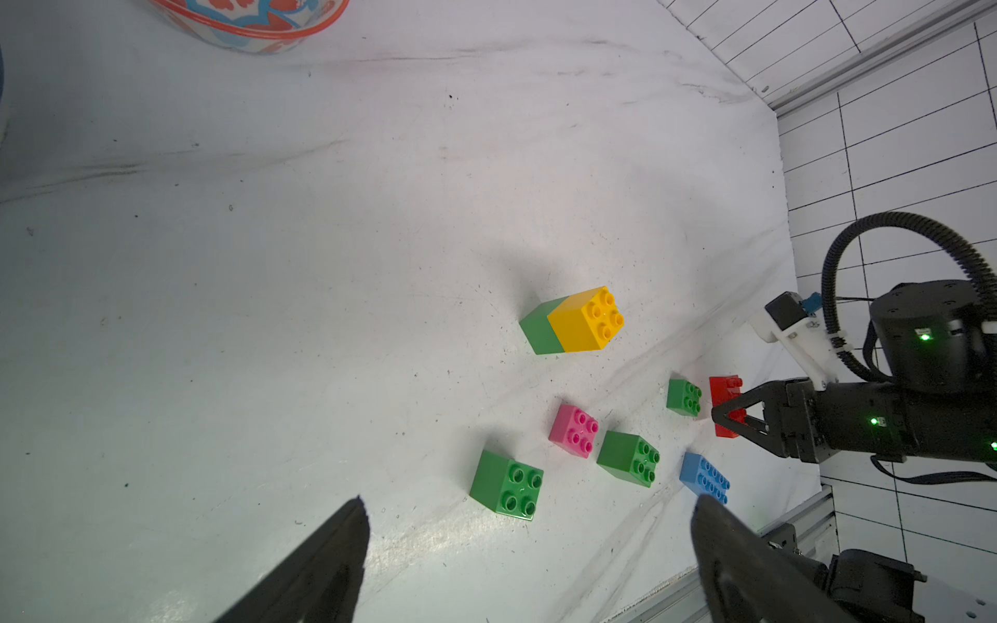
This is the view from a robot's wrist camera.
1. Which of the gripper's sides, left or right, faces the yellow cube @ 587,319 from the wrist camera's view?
Right
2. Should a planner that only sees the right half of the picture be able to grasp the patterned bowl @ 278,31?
No
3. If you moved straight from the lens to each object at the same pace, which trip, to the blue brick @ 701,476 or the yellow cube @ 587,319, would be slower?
The blue brick
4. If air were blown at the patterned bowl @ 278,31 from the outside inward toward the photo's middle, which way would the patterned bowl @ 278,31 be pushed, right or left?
Right
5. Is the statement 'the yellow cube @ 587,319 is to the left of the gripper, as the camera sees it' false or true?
False
